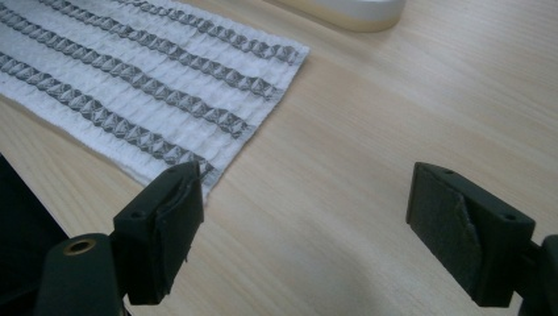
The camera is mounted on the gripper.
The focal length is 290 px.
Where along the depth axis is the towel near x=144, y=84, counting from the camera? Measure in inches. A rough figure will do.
Depth: 8 in.

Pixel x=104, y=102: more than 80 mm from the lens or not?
Yes.

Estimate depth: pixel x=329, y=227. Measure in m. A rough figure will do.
It's 0.14 m away.

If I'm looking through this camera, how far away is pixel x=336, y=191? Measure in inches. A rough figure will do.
Roughly 6 in from the viewpoint.

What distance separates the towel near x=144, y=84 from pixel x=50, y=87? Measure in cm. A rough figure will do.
They're about 7 cm apart.

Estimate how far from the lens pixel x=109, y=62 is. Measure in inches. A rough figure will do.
About 8 in from the camera.

